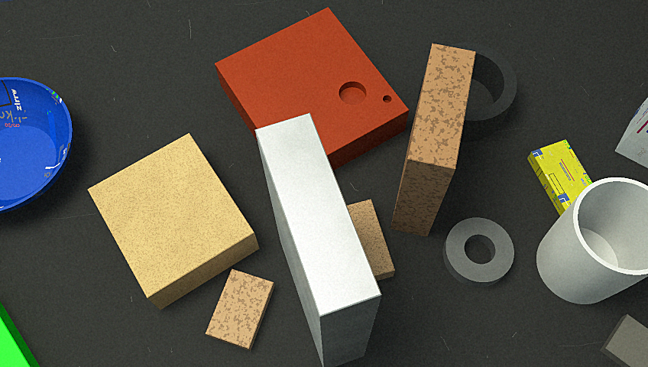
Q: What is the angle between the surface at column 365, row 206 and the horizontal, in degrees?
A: 0
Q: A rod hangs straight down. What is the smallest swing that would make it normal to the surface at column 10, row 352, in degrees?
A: 0
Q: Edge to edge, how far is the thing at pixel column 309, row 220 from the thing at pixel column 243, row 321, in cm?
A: 2.0
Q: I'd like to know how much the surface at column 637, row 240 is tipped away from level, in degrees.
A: 89
